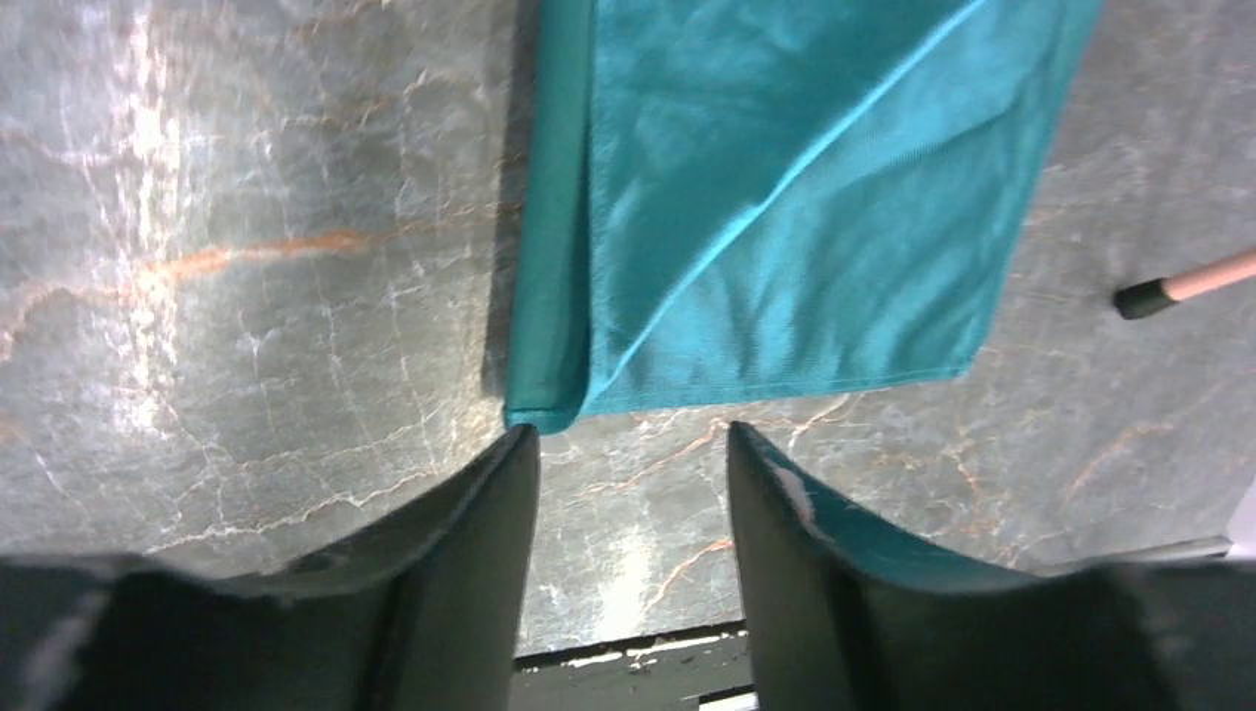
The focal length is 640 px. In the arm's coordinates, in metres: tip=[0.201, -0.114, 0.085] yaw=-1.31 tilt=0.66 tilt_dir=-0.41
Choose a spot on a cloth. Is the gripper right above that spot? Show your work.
Cloth: pixel (791, 147)
Where the gripper would land: (541, 348)
Gap right in the image ~ 0.098 m
Gap up in the image ~ 0.058 m
Image right, in the arm's axes = (cos(yaw), sin(yaw)) = (cos(-1.31), sin(-1.31)) = (0.258, -0.966)
Image up, in the arm's axes = (-sin(yaw), cos(yaw)) = (0.966, 0.258)
Move = gap right * image right + gap up * image up = 0.098 * (0.258, -0.966) + 0.058 * (0.966, 0.258) = (0.081, -0.080) m
Goal = tip + move = (0.201, -0.114) + (0.081, -0.080) = (0.282, -0.194) m
Distance to move = sqrt(0.081**2 + (-0.080)**2) = 0.114 m
Lined up (within 0.02 m)? 0.114 >= 0.02, so no
